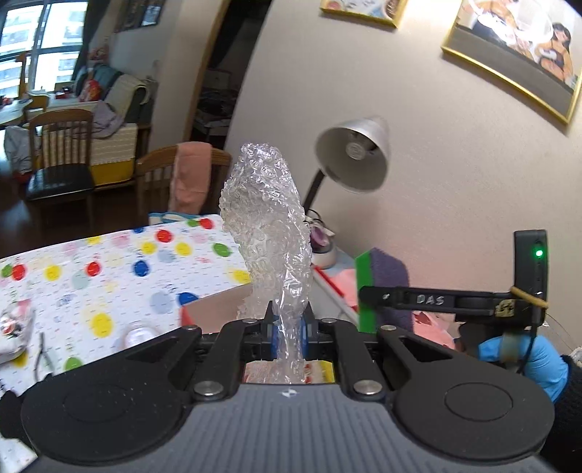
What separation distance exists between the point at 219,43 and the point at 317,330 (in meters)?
4.621

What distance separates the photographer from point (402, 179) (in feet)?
2.198

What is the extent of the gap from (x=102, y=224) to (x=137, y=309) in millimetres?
1371

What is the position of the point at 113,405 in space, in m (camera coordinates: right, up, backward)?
(-0.039, -0.037, -0.043)

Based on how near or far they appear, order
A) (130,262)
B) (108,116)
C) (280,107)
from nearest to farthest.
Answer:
(130,262)
(280,107)
(108,116)

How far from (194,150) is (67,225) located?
3.498 feet

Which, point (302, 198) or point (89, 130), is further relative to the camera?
point (89, 130)

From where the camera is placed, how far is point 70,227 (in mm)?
1272

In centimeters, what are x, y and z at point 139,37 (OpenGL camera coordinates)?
(-137.1, 188.5, -168.8)

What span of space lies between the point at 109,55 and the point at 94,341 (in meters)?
4.138

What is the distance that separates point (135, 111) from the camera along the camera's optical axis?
1502 millimetres

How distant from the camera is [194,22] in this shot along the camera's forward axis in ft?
4.334

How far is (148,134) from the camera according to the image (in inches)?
66.04

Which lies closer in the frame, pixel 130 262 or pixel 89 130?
pixel 130 262

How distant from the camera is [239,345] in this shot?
0.080 m

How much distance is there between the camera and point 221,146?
117.75 inches

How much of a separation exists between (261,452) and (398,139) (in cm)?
74.5

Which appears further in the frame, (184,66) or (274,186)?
(184,66)

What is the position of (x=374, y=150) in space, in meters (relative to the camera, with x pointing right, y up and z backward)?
(0.158, 0.167, -0.463)

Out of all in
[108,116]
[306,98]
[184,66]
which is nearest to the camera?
[306,98]

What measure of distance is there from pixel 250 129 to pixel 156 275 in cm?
73.3

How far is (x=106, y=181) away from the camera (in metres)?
1.512

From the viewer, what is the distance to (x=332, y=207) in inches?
33.20
